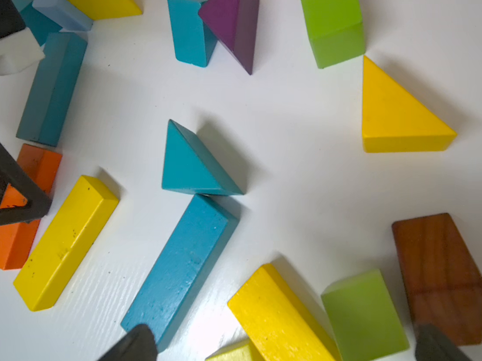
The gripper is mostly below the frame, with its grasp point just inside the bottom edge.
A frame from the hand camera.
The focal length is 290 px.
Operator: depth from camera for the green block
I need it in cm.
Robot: 13.0 centimetres
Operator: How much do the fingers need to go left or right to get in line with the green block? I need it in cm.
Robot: Right by 3.7 centimetres
